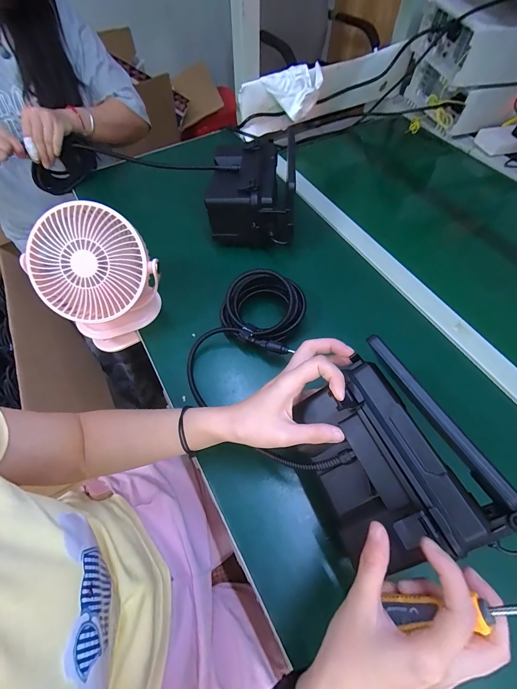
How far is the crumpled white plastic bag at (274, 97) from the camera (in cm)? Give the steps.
Endpoints: (239, 108), (323, 79)
Real span ≈ 21.0 cm
Span in the image = √((323 - 239)² + (108 - 79)²) = 89 px
Focal length ≈ 310 px
Depth = focal length · real span / span in the image = 310 · 21.0 / 89 = 73.1 cm
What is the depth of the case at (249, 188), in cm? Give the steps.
Endpoints: (259, 138), (258, 247)
Real span ≈ 19.5 cm
Span in the image = √((259 - 258)² + (247 - 138)²) = 109 px
Depth = focal length · real span / span in the image = 310 · 19.5 / 109 = 55.5 cm
